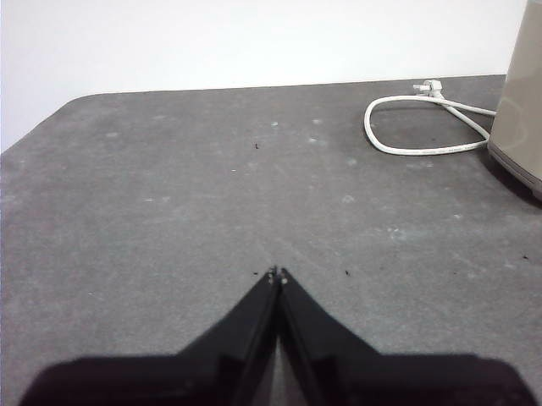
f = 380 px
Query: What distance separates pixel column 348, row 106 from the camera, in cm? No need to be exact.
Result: Approximately 64 cm.
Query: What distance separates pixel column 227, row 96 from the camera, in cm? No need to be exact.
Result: Approximately 71 cm.
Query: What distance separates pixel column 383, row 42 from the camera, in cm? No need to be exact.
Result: Approximately 73 cm.
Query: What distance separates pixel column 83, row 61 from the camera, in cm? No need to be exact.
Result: Approximately 71 cm.
